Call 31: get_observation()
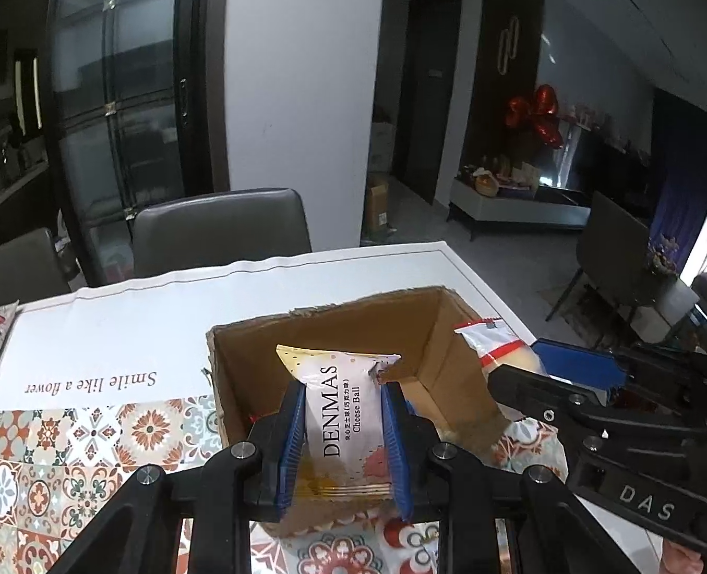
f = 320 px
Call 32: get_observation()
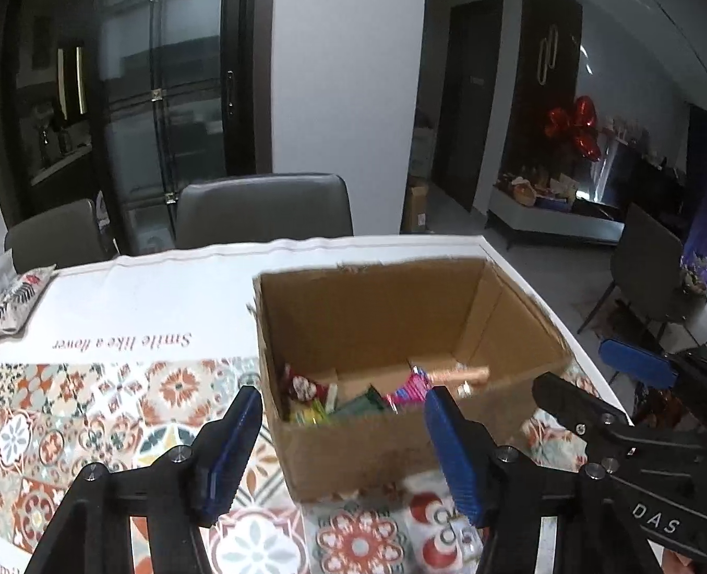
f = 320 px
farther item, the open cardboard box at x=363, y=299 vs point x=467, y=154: point x=467, y=154
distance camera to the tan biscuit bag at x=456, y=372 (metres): 0.32
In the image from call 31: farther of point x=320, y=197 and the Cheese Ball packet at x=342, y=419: point x=320, y=197
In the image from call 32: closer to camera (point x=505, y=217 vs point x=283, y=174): point x=283, y=174
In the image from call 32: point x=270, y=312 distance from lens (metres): 0.28
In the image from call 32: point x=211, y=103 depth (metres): 1.10
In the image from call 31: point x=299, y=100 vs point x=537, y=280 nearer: point x=299, y=100
